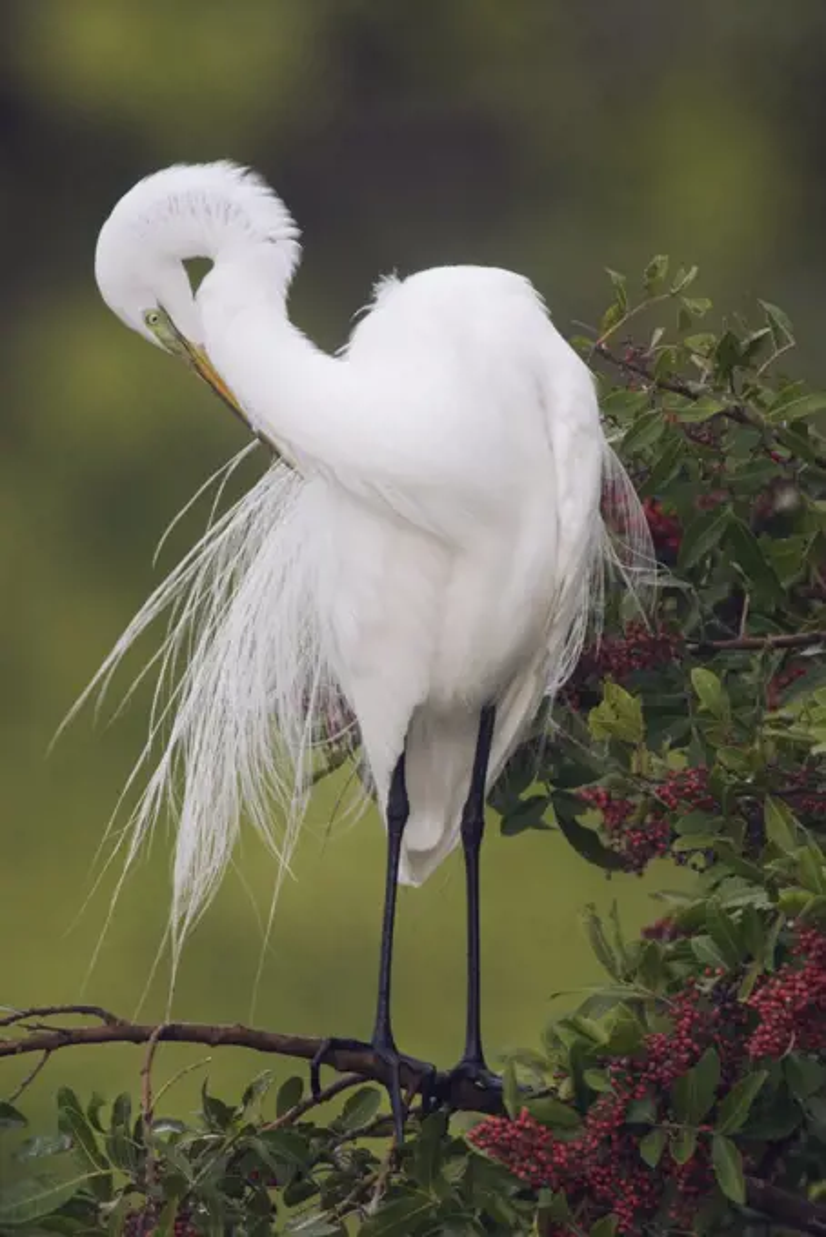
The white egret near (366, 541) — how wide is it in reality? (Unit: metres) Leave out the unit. 0.32
